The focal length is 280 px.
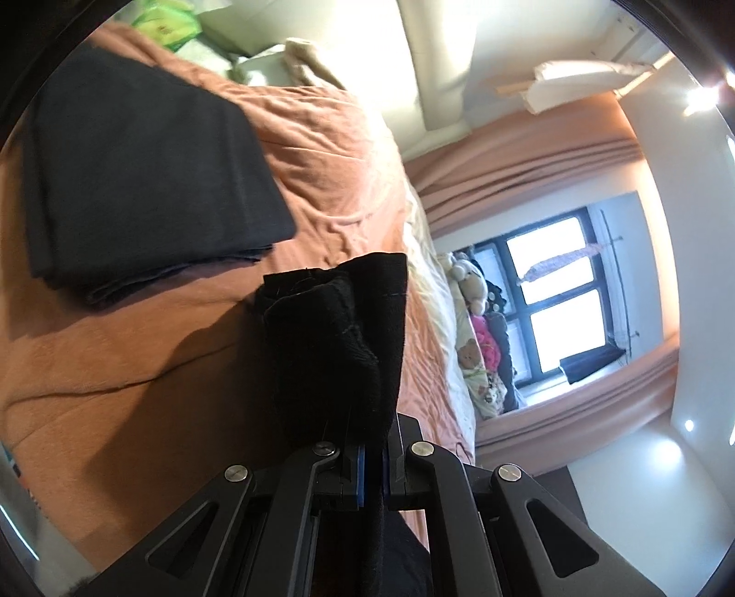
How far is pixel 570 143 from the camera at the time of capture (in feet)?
3.591

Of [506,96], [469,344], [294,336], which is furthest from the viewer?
[469,344]

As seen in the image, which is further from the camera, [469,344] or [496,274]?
[496,274]

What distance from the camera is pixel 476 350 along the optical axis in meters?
1.746

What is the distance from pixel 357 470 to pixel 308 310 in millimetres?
52

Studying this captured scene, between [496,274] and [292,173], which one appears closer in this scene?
[292,173]

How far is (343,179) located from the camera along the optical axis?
0.475 metres

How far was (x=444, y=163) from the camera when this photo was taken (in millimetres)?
1389

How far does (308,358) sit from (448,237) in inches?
63.62

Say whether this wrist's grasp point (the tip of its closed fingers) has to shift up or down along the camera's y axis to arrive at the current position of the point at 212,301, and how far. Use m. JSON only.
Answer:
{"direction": "up", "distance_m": 0.049}

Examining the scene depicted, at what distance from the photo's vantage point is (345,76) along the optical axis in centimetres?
41.3

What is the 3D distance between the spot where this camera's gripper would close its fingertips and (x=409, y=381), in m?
0.557

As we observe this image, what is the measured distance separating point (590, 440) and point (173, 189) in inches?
96.97

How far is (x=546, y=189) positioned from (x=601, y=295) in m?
1.477

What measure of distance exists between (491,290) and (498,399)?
2.850 feet

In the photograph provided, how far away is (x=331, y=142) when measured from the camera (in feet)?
1.371

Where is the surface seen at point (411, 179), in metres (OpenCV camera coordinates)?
(0.246, -0.801, 1.493)

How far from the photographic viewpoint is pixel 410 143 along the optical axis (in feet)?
4.322

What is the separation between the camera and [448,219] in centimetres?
145.8

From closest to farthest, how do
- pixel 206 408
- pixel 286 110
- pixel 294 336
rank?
pixel 294 336 < pixel 206 408 < pixel 286 110

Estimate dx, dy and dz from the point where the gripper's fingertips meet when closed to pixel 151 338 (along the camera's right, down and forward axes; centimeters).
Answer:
(-15.4, -1.9, 2.5)

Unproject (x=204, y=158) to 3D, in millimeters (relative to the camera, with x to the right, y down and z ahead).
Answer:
(-154, -148, 199)

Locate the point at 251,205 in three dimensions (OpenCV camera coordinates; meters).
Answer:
(-0.117, -0.110, 0.245)

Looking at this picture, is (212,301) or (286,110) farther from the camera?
(286,110)

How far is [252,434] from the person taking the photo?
0.696ft

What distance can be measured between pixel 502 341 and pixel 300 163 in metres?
1.876

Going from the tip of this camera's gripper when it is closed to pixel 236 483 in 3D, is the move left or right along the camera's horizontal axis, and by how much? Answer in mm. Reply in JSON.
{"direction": "left", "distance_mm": 36}
